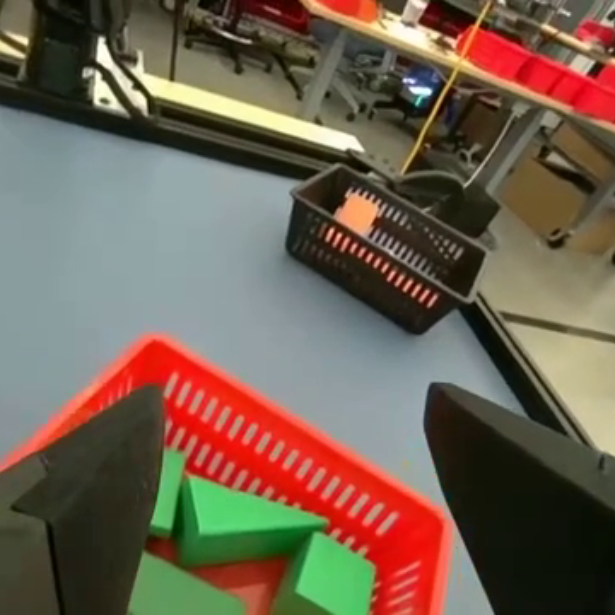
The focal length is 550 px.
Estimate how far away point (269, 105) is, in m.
3.25
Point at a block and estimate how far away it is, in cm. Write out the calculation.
Pixel: (328, 581)
Edge pixels: (287, 573), (374, 573)
Apparent span = 374 - 287 = 87 px
True span ≈ 3.6 cm
Distance from the camera = focal length * true span / apparent span = 550 * 3.6 / 87 = 22.8 cm
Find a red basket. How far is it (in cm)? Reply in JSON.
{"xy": [251, 446], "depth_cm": 24.8}
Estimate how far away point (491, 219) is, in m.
2.85
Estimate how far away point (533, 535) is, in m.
0.07
